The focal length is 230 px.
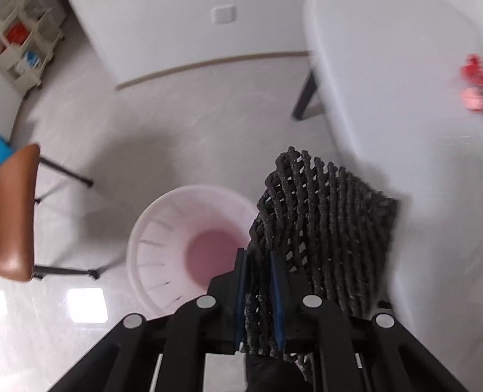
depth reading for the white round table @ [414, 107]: 19 cm.
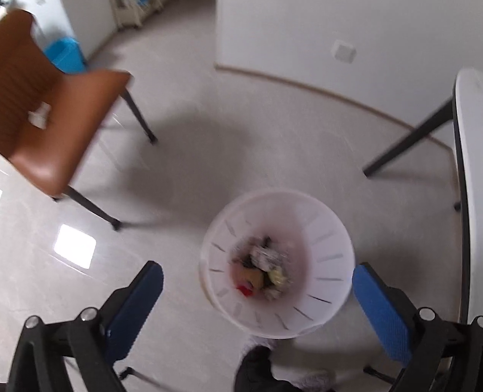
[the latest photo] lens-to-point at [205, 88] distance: 115 cm.
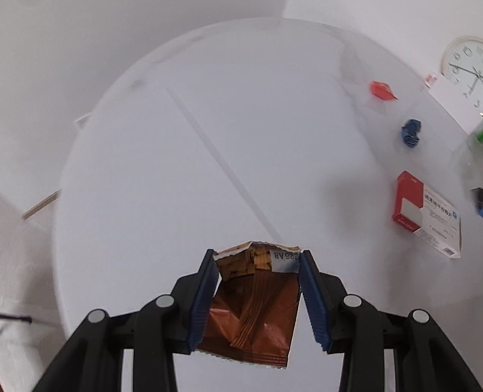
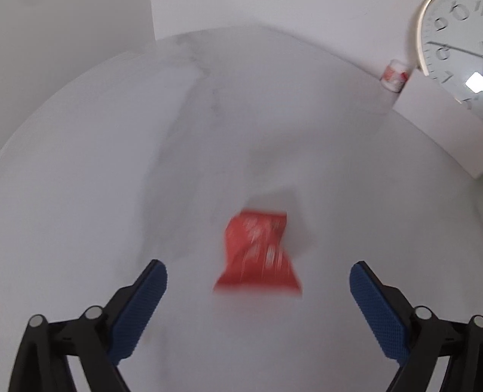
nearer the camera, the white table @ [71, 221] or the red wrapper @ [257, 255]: The red wrapper.
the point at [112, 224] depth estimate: 19 cm.
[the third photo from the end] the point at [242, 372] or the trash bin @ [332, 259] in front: The trash bin @ [332, 259].
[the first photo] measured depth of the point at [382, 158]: 17 cm.
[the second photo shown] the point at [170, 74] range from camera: 119 cm.
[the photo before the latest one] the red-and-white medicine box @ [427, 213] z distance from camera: 24 cm.
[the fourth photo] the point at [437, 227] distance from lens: 19 cm.
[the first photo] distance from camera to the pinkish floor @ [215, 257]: 56 cm.
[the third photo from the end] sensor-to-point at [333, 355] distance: 73 cm.
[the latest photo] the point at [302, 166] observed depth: 22 cm.
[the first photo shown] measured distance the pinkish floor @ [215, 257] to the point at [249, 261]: 47 cm.
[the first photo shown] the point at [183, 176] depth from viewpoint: 96 cm.
